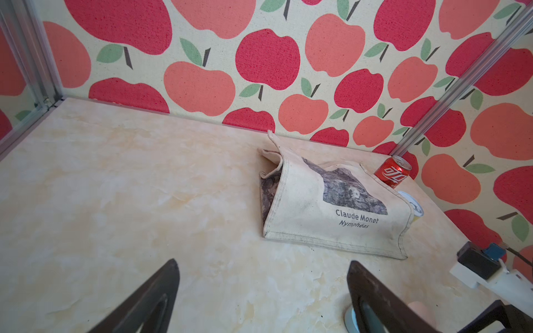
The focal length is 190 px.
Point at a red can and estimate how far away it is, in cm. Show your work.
Location: (393, 171)
Edges: (383, 181), (404, 160)
Span in pixels = √((404 − 383)² + (181 − 160)²) = 30 px
True span ≈ 7.8 cm
Distance from the camera = focal length × true span / span in pixels = 190 × 7.8 / 30 = 49.4 cm
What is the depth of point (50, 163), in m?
0.311
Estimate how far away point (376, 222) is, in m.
0.388
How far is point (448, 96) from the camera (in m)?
0.711
